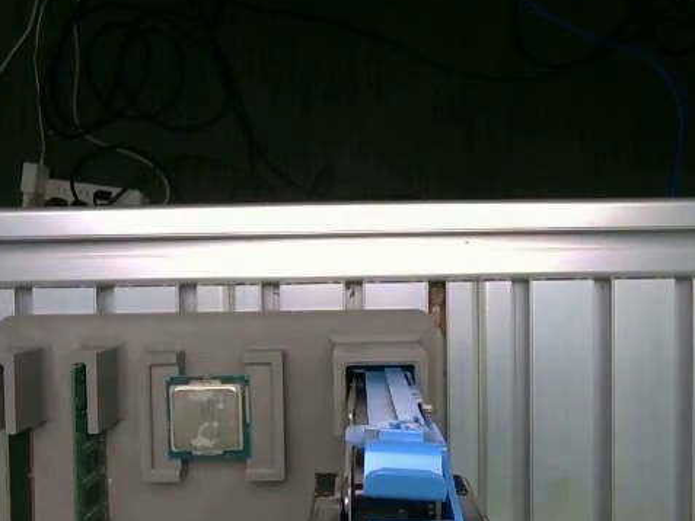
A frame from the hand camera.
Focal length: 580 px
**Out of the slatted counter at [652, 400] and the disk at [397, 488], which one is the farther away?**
The slatted counter is deeper.

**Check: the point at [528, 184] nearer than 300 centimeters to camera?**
yes

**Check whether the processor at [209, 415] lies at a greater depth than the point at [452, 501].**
yes

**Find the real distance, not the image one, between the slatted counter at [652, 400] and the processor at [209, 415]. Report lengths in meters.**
They're about 0.21 meters apart.

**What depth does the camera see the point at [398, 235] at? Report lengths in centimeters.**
28 centimeters.

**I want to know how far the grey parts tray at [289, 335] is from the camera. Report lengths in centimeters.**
It's 27 centimeters away.

